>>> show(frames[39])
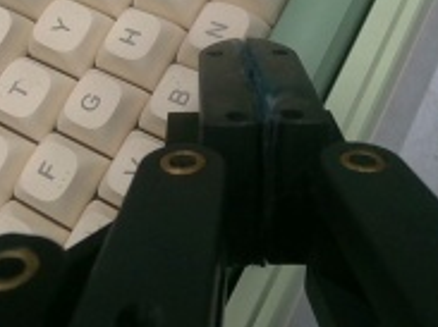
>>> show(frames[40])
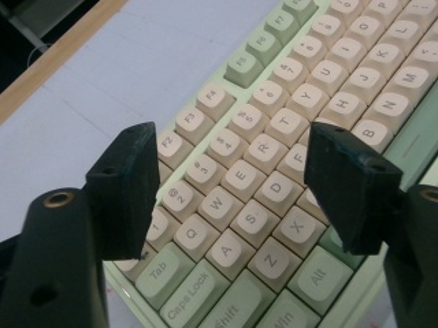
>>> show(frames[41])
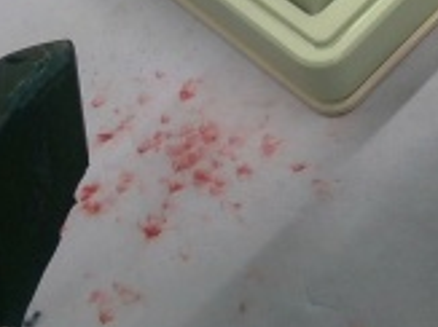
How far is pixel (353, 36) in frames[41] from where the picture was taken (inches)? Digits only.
4.6
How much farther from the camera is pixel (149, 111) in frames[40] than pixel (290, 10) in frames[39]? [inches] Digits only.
4.7
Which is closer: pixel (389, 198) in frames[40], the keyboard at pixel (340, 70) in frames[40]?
pixel (389, 198) in frames[40]
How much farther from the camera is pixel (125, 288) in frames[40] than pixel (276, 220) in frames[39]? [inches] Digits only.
2.3
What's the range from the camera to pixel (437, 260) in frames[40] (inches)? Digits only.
2.2
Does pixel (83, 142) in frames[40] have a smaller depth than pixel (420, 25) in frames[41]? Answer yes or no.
no
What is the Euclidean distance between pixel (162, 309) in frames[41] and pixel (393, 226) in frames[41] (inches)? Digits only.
2.1
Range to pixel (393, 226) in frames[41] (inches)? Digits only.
4.7
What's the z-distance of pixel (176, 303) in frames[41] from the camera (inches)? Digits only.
5.1
